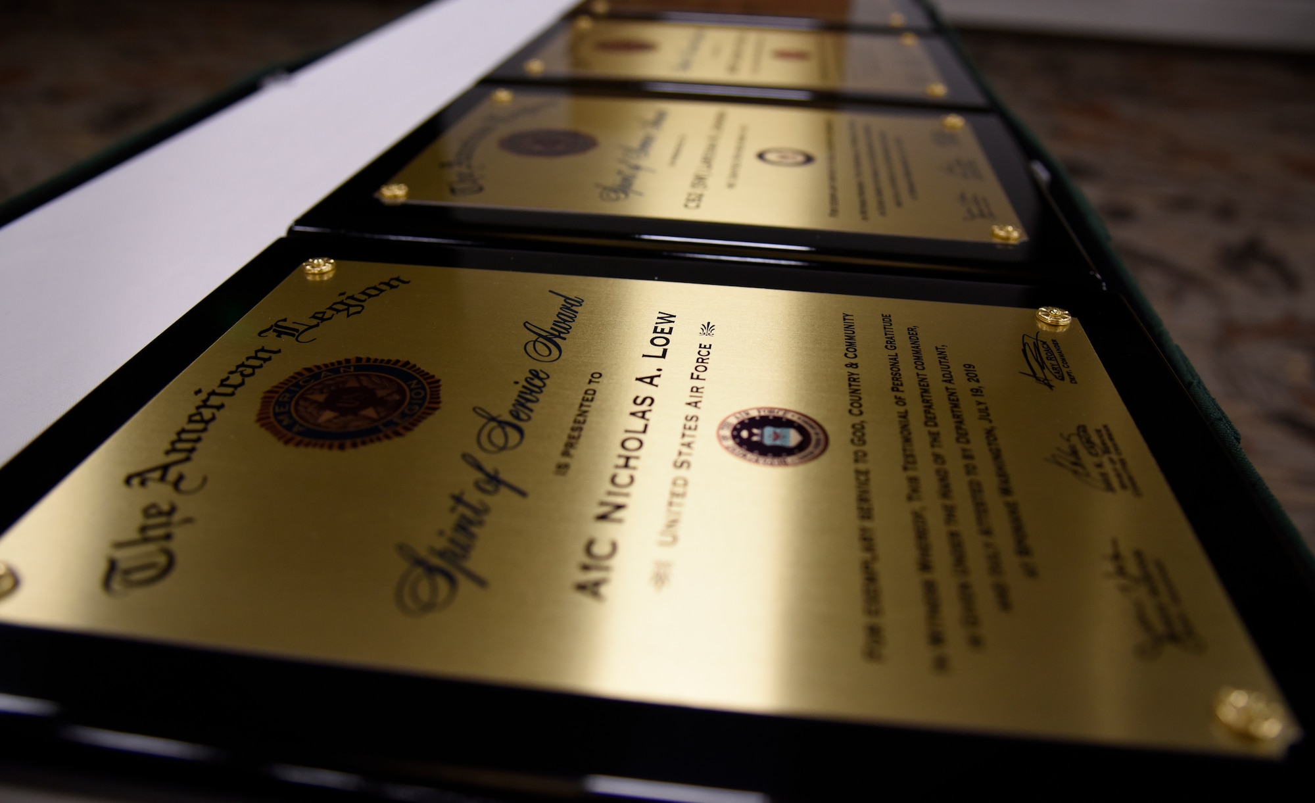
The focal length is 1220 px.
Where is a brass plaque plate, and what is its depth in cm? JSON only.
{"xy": [718, 166], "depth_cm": 46.3}
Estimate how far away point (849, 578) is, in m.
0.259
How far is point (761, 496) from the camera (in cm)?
27.8
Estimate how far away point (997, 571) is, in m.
0.262
